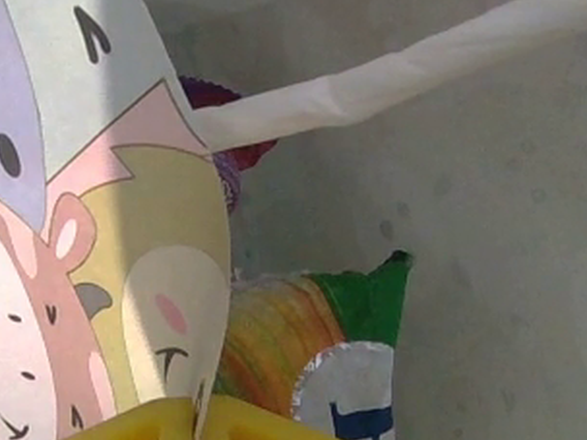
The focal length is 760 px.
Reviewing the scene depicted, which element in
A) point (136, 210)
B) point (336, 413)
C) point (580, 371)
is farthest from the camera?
point (580, 371)

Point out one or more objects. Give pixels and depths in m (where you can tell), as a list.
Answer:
- white cord handle (518,24)
- green packet (349,355): 0.185 m

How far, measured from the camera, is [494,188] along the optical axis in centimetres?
24.3

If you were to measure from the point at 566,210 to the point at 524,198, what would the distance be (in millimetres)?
12

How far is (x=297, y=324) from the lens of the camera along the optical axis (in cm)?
18.6

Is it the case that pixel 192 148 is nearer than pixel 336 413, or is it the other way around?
pixel 192 148

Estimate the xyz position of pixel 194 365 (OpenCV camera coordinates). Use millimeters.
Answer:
(-12, 18, 94)

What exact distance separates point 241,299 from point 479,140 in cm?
9.6

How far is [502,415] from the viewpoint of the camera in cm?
24.3

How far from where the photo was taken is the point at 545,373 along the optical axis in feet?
0.78

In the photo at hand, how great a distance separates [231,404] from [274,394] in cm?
9.5

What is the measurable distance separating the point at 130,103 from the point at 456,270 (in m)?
0.17

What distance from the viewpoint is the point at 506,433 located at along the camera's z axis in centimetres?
24.2

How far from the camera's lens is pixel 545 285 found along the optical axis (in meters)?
0.24

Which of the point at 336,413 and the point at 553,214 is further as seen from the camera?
the point at 553,214

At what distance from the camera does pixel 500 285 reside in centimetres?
24.3

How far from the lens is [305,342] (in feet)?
0.60

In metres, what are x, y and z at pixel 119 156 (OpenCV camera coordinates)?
(-0.023, -0.008, 0.097)
